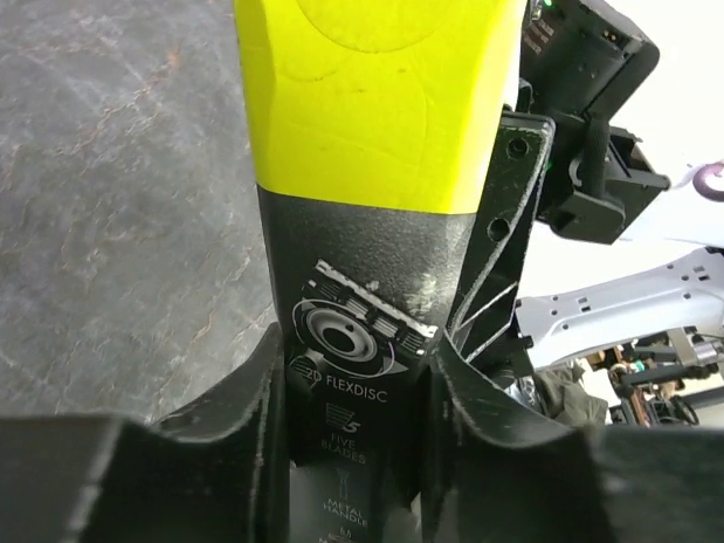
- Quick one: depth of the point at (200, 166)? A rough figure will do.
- The point at (200, 166) sits about 405mm away.
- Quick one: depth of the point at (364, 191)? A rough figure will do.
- The point at (364, 191) sits about 88mm away.
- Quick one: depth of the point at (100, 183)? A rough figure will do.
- The point at (100, 183) sits about 313mm away.
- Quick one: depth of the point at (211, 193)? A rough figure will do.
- The point at (211, 193) sits about 403mm away.
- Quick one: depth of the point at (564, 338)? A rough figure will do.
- The point at (564, 338) sits about 456mm away.
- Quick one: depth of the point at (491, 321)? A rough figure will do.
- The point at (491, 321) sits about 228mm away.
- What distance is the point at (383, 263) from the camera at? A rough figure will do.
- 93mm or so.
